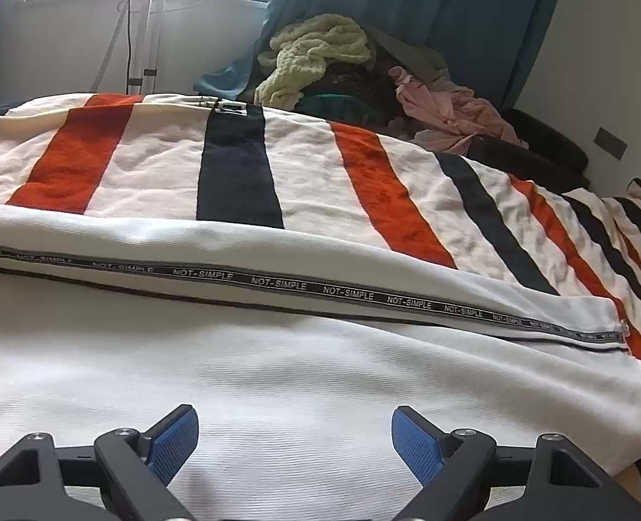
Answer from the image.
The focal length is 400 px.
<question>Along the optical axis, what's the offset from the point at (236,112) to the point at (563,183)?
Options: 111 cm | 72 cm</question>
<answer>72 cm</answer>
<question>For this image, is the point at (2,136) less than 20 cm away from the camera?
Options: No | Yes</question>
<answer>No</answer>
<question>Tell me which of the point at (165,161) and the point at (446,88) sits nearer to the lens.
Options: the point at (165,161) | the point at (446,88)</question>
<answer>the point at (165,161)</answer>
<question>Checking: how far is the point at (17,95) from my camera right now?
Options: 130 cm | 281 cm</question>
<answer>130 cm</answer>
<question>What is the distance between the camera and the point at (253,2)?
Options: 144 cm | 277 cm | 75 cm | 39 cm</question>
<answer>144 cm</answer>
